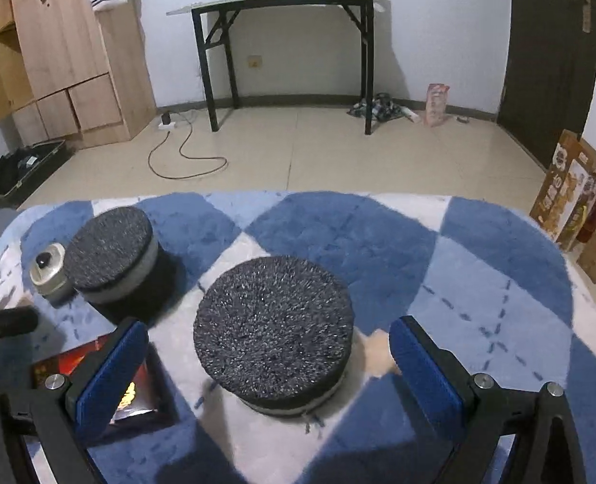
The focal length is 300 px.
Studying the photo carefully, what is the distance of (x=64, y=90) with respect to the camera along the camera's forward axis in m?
1.233

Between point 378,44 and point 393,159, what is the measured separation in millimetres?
800

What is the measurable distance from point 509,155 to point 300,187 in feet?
4.066

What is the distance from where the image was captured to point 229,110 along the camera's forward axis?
170.1cm

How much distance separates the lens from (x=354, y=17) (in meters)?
1.241

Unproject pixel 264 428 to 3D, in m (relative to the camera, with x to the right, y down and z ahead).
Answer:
(-0.015, 0.100, 0.139)

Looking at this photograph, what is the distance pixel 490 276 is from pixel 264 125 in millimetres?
1529

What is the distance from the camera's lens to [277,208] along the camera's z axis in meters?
0.253

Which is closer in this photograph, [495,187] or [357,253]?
[357,253]

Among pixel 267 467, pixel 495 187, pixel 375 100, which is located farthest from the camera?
pixel 375 100

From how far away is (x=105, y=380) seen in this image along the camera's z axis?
2.82 inches

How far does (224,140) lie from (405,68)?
1.170 m

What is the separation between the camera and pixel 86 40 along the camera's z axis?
1.053 m

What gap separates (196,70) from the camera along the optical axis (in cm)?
159.4

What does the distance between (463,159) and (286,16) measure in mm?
1228

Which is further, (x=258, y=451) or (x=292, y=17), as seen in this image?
(x=292, y=17)

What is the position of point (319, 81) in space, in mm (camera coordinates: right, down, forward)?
(149, -965, 1644)

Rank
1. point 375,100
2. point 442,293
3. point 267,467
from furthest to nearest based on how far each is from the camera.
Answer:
point 375,100
point 442,293
point 267,467

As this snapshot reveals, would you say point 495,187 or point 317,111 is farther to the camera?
point 317,111

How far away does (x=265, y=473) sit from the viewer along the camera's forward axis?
122 mm

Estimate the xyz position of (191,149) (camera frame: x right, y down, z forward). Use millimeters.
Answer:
(-518, -457, 1374)

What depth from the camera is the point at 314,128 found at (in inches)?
58.52

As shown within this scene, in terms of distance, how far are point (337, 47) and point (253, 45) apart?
0.494 m
